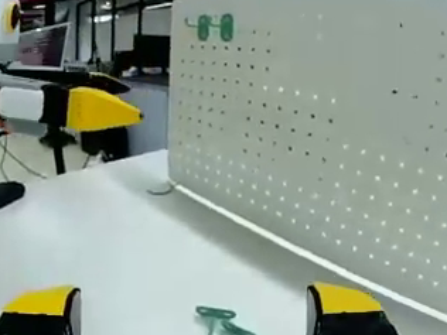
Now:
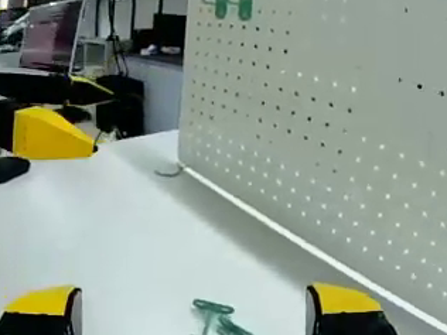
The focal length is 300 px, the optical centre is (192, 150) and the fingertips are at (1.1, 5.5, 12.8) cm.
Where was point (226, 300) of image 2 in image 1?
[227, 305]
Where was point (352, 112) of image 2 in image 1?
[334, 122]
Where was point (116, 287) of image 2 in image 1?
[116, 297]
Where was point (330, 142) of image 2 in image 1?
[314, 150]
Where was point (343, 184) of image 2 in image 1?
[329, 190]
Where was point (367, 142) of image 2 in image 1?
[348, 148]
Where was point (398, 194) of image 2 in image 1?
[381, 194]
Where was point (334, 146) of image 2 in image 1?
[318, 154]
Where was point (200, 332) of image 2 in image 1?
out of view
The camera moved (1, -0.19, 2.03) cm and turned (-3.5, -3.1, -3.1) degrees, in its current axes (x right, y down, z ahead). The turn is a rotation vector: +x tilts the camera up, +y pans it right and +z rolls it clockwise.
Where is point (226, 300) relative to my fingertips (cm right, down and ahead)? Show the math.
Match in image 1: (227, 305)
Lens distortion: too large to triangulate
Depth by eye ≈ 30.3 cm
Right of the camera ≈ 3.7 cm
Down from the camera ≈ 16.8 cm
Offset = (right, down, depth) − fingertips = (3.7, 16.8, 30.3) − (1.1, 5.5, 12.8) = (2.6, 11.3, 17.5) cm
If I closed now, would that point be between the fingertips? no
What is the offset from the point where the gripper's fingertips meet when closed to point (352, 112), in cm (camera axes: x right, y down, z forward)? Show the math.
Match in image 1: (334, 122)
Lens distortion: too large to triangulate
Depth by eye ≈ 30.6 cm
Right of the camera ≈ 18.3 cm
Down from the camera ≈ -4.3 cm
Offset = (right, down, depth) − fingertips = (18.3, -4.3, 30.6) − (1.1, 5.5, 12.8) = (17.2, -9.8, 17.8) cm
If I closed now, would that point be between the fingertips? no
